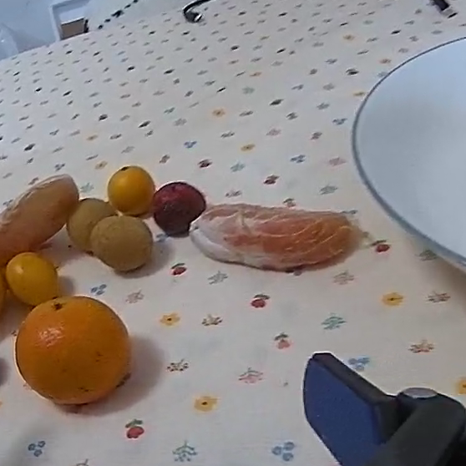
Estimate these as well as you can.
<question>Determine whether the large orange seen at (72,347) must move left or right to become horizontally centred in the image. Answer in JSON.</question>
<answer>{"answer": "right"}</answer>
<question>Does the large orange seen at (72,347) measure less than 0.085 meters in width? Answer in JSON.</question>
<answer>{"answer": true}</answer>
